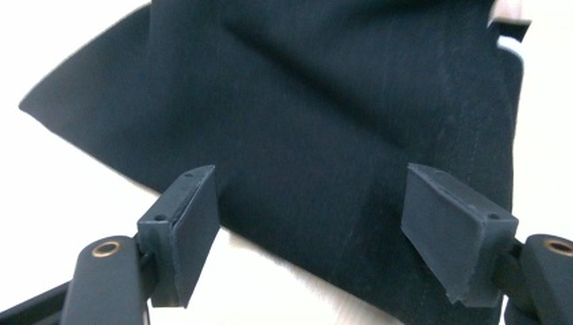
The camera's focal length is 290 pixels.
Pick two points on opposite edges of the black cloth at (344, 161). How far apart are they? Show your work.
Real size: about 18.1 cm
Endpoints: (103, 161), (511, 161)
Apparent size = 511 - 103 = 408 px
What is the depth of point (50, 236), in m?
0.13
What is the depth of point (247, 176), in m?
0.13
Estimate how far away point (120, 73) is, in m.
0.16
